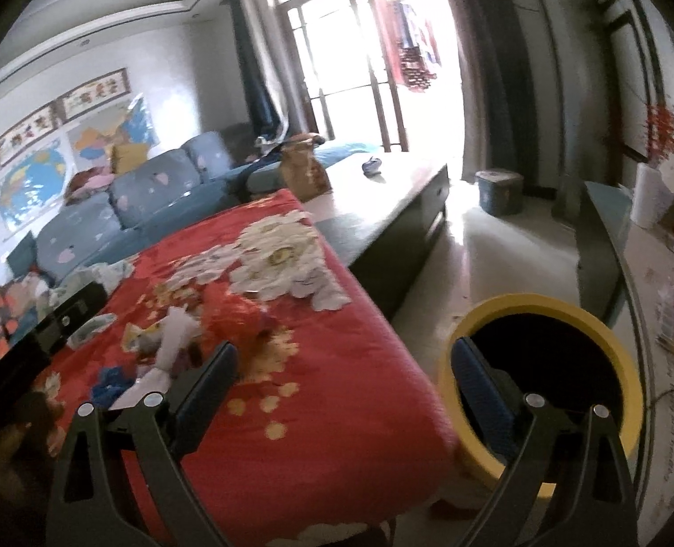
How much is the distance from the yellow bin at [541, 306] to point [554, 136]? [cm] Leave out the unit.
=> 172.1
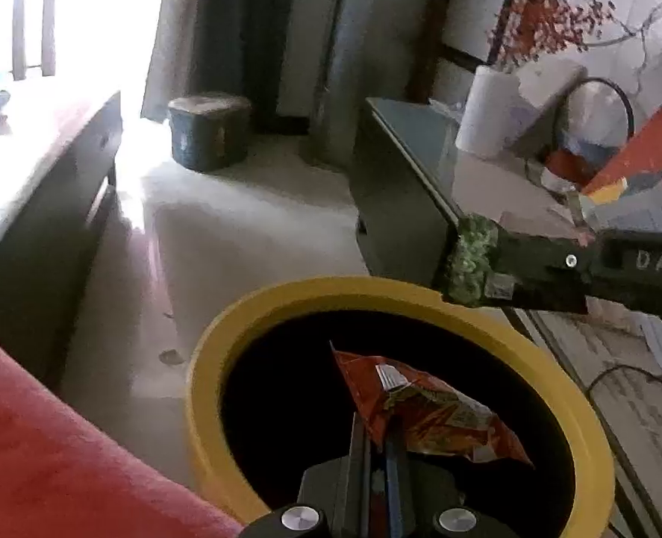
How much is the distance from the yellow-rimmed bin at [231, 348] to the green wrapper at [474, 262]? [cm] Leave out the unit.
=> 14.8
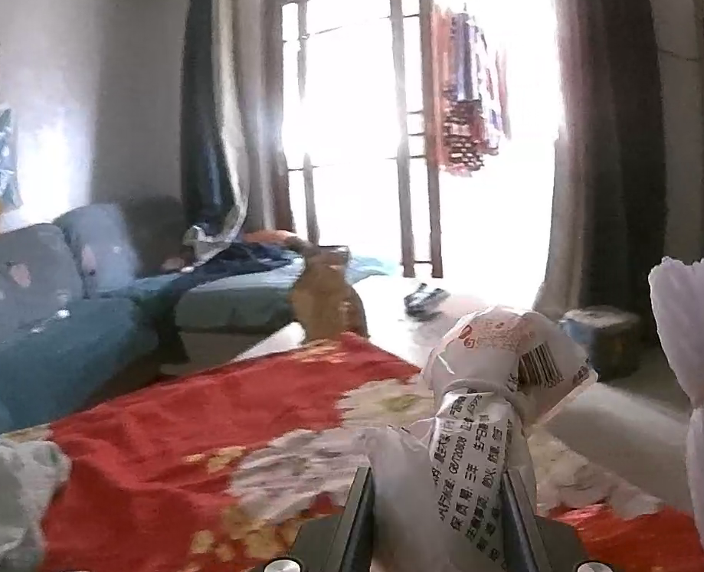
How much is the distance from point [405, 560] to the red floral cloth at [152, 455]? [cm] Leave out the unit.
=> 45.5
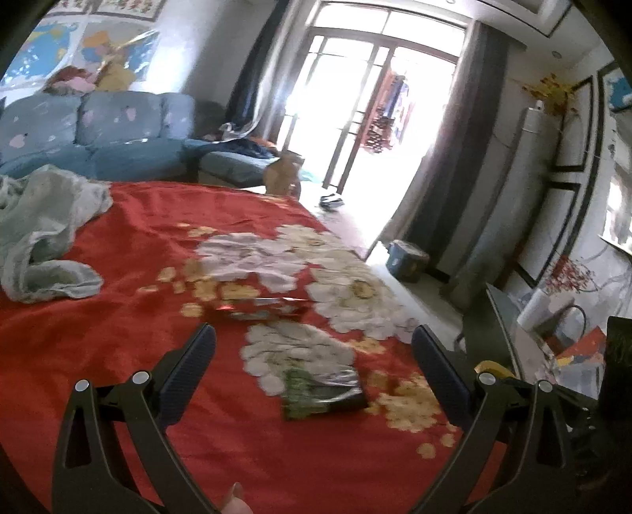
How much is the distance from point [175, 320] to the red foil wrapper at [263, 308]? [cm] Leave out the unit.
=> 9.3
